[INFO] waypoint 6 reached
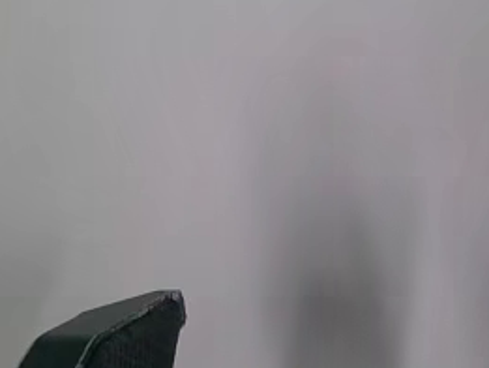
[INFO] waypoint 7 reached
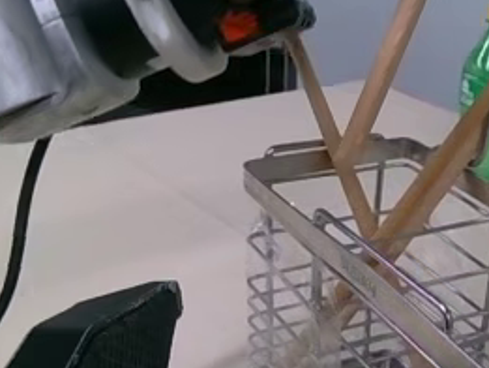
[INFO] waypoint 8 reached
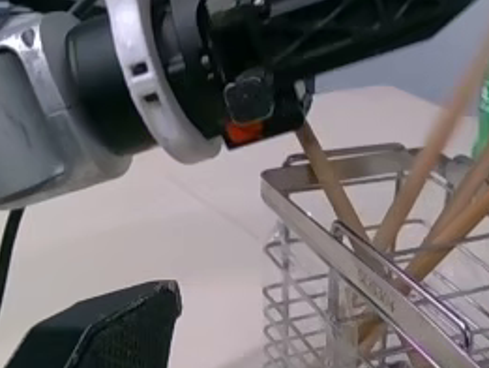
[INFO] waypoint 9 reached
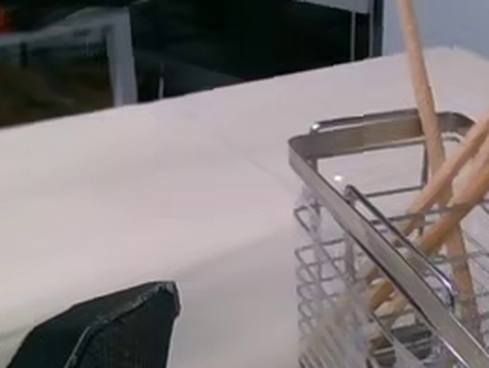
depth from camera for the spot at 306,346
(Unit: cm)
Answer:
36.5 centimetres
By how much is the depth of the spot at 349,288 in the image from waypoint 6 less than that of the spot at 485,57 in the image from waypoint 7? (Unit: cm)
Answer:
50.1 centimetres
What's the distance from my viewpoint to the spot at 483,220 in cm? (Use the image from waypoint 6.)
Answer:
16.0 centimetres
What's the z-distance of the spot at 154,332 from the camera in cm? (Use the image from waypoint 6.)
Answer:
9.0 centimetres
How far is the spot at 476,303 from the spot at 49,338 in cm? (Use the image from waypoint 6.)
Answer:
10.2 centimetres
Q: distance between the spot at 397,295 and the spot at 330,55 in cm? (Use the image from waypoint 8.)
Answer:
7.5 centimetres
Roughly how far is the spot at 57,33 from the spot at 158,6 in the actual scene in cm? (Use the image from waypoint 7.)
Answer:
3.6 centimetres
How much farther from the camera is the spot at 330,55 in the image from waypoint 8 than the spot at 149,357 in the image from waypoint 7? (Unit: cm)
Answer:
13.4 centimetres
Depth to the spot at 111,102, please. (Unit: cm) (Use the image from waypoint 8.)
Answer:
25.5 centimetres
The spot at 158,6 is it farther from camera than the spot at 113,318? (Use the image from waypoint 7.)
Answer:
Yes
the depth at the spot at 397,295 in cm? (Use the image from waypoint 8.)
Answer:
22.2 centimetres
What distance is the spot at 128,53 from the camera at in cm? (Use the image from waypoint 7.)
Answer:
25.0 centimetres
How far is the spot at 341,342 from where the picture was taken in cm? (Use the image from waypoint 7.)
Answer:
26.3 centimetres
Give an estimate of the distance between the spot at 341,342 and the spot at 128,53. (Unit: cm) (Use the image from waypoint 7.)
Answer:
12.3 centimetres
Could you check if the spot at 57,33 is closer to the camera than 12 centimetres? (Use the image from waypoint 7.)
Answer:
No
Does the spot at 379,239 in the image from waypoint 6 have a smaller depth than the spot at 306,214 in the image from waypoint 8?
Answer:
Yes
